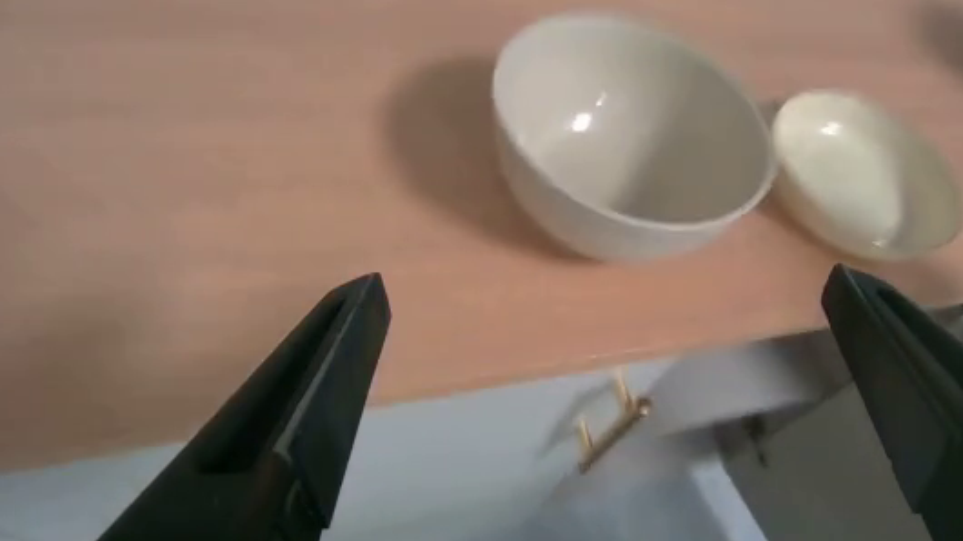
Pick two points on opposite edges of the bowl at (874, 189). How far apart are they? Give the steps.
Physical size ≈ 13.6 cm
Edges: (774, 120), (947, 240)
Size in pixels = √((947 - 774)² + (240 - 120)²) = 211 px
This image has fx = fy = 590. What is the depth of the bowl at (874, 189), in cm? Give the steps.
Depth = focal length × physical size / size in pixels = 590 × 13.6 / 211 = 38.0 cm
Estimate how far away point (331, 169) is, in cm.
29.7
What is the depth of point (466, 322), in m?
0.278
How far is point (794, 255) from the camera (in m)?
0.349
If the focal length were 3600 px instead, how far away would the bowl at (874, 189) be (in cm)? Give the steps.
Depth = focal length × physical size / size in pixels = 3600 × 13.6 / 211 = 232.0 cm
